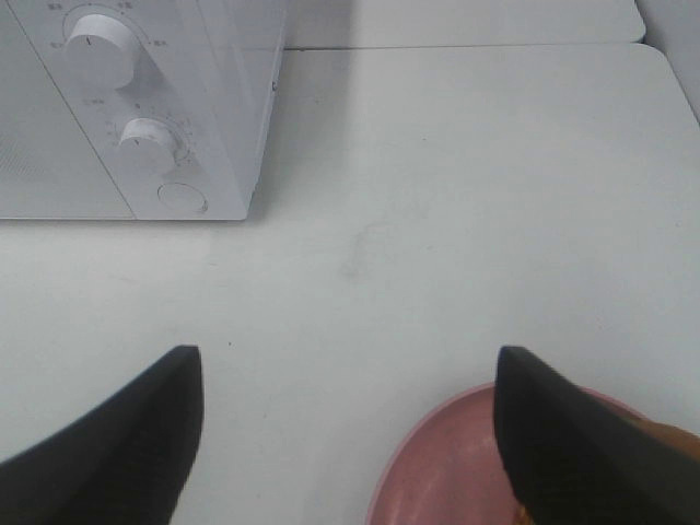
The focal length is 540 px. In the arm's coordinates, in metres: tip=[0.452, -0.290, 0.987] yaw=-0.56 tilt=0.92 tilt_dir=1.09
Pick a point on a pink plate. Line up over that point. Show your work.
Pink plate: at (443, 478)
Going straight down, the gripper lands at: (387, 506)
Gap right in the picture ≈ 0.035 m
Gap up in the picture ≈ 0.015 m
Picture right, in the arm's axes = (cos(yaw), sin(yaw)) = (cos(-0.56), sin(-0.56)) = (0.847, -0.531)
Picture up, in the arm's axes = (-sin(yaw), cos(yaw)) = (0.531, 0.847)
Move = gap right × picture right + gap up × picture up = 0.035 × (0.847, -0.531) + 0.015 × (0.531, 0.847) = (0.038, -0.006) m
Goal = tip + move = (0.452, -0.290) + (0.038, -0.006) = (0.490, -0.296) m
Distance to move = √(0.038² + (-0.006)²) = 0.038 m
Already lined up (within 0.02 m)? 0.038 ≥ 0.02, so no
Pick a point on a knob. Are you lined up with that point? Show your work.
Knob: at (103, 49)
Going straight down, the gripper lands at: (387, 506)
Gap right in the picture ≈ -0.138 m
Gap up in the picture ≈ 0.209 m
Picture right, in the arm's axes = (cos(yaw), sin(yaw)) = (cos(-0.56), sin(-0.56)) = (0.847, -0.531)
Picture up, in the arm's axes = (-sin(yaw), cos(yaw)) = (0.531, 0.847)
Move = gap right × picture right + gap up × picture up = -0.138 × (0.847, -0.531) + 0.209 × (0.531, 0.847) = (-0.006, 0.250) m
Goal = tip + move = (0.452, -0.290) + (-0.006, 0.250) = (0.446, -0.040) m
Distance to move = √((-0.006)² + 0.250²) = 0.250 m
Lined up (within 0.02 m)? 0.250 ≥ 0.02, so no
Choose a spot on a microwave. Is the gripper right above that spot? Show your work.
Microwave: at (137, 101)
Going straight down, the gripper lands at: (387, 506)
Gap right in the picture ≈ -0.143 m
Gap up in the picture ≈ 0.221 m
Picture right, in the arm's axes = (cos(yaw), sin(yaw)) = (cos(-0.56), sin(-0.56)) = (0.847, -0.531)
Picture up, in the arm's axes = (-sin(yaw), cos(yaw)) = (0.531, 0.847)
Move = gap right × picture right + gap up × picture up = -0.143 × (0.847, -0.531) + 0.221 × (0.531, 0.847) = (-0.004, 0.263) m
Goal = tip + move = (0.452, -0.290) + (-0.004, 0.263) = (0.448, -0.027) m
Distance to move = √((-0.004)² + 0.263²) = 0.263 m
Lined up (within 0.02 m)? 0.263 ≥ 0.02, so no
